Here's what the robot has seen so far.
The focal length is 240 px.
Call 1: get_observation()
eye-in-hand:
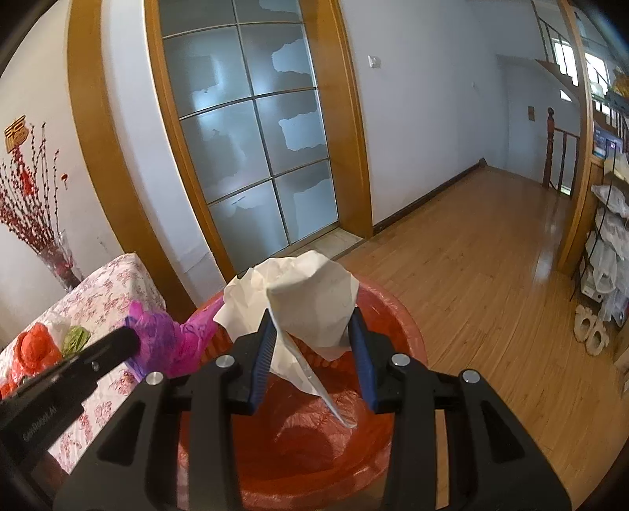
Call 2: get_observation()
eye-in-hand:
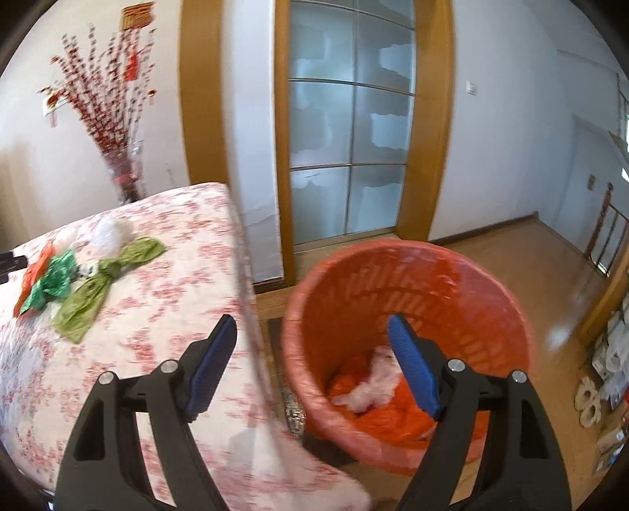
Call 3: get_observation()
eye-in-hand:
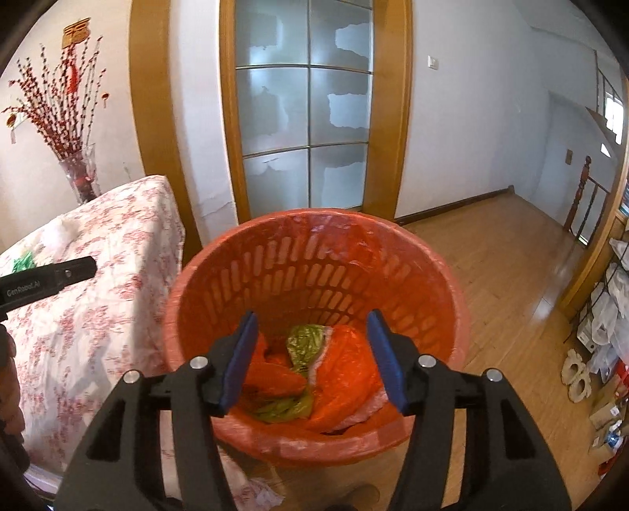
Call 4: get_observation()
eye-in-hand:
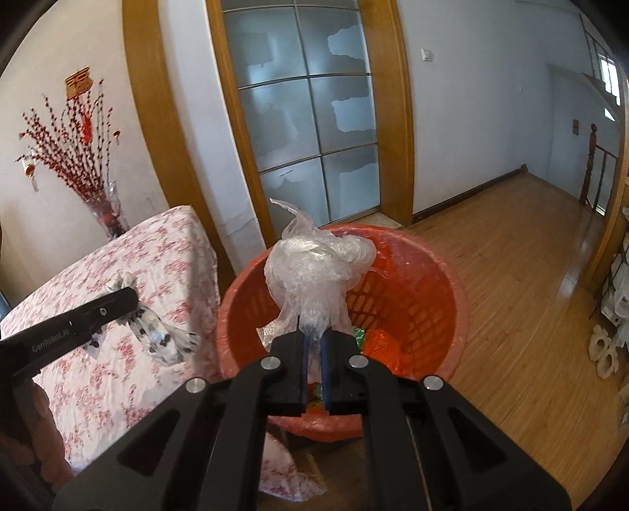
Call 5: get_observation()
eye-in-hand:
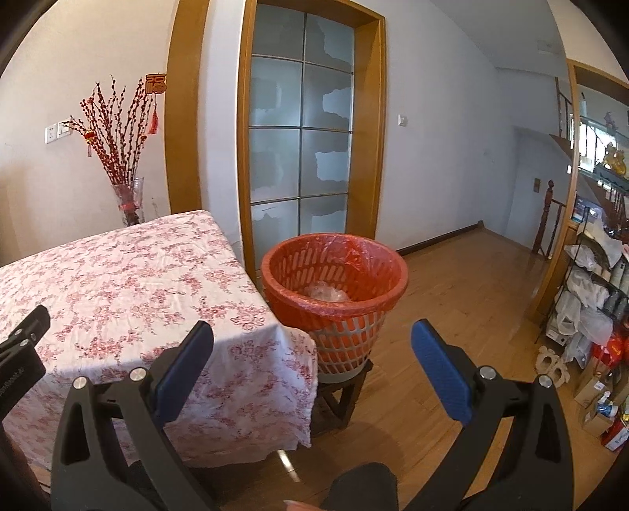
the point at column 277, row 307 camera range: 16 inches
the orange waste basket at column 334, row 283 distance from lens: 25 inches
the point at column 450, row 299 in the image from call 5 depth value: 62 inches
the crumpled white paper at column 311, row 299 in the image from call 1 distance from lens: 4 inches
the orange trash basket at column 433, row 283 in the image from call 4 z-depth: 11 inches
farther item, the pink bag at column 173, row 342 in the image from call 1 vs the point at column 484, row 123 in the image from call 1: the point at column 484, row 123 in the image from call 1
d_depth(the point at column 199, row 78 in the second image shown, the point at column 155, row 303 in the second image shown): 16 inches
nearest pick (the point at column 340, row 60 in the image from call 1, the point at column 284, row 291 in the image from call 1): the point at column 284, row 291 in the image from call 1
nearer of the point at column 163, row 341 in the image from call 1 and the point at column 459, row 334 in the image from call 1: the point at column 163, row 341 in the image from call 1
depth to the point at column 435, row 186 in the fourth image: 64 inches
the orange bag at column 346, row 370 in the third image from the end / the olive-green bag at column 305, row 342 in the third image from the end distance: 4 inches
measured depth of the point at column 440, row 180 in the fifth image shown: 85 inches
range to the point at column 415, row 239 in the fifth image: 90 inches
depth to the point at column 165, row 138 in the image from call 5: 34 inches
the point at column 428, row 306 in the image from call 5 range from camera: 60 inches
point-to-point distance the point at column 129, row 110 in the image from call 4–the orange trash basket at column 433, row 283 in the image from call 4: 44 inches
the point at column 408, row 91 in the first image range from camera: 55 inches
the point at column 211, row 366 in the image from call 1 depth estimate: 3 inches
